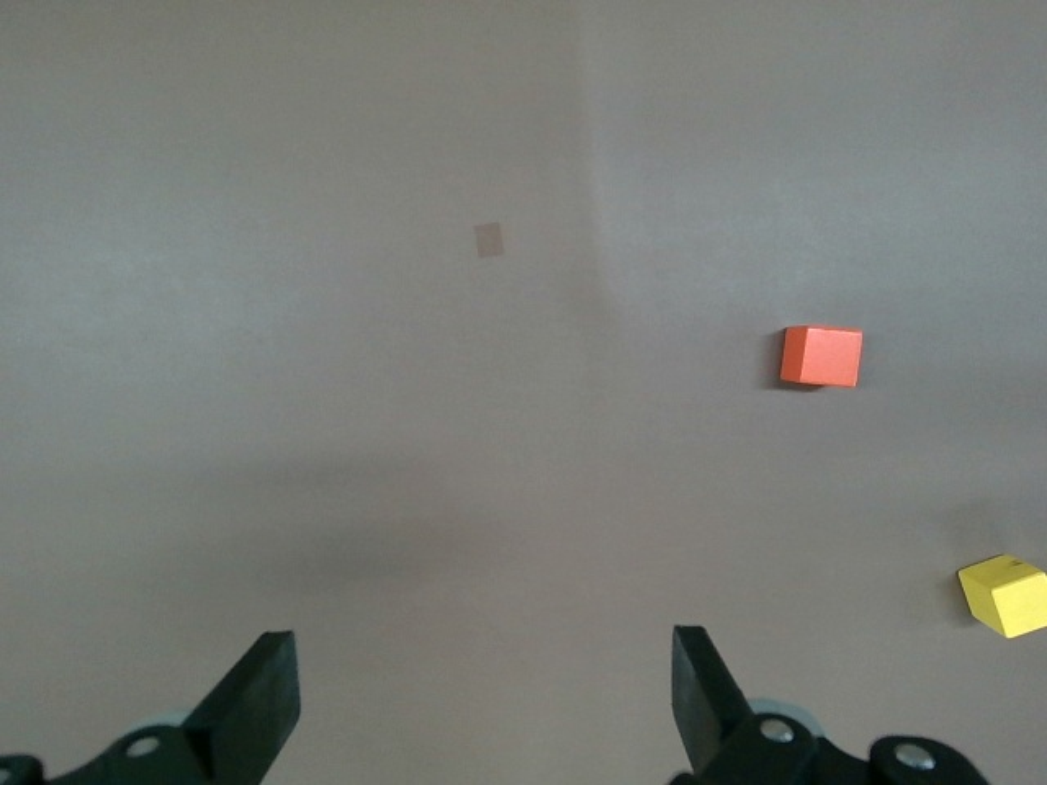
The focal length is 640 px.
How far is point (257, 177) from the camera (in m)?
0.575
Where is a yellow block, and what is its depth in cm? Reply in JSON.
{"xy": [1005, 589], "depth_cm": 55.7}
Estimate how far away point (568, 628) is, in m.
0.614
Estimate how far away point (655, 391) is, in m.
0.589
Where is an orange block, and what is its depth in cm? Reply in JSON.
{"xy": [823, 355], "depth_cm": 54.0}
